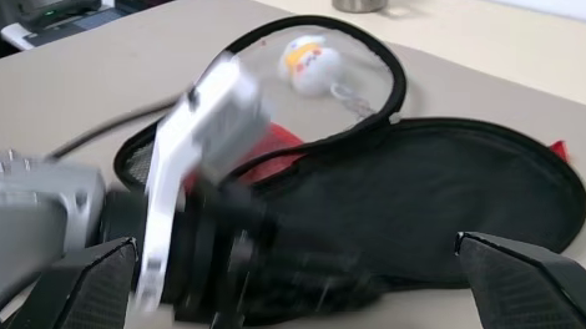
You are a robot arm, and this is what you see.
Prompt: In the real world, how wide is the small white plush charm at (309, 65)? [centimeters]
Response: approximately 6.1 cm

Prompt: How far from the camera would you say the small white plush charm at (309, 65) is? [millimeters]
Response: approximately 480 mm

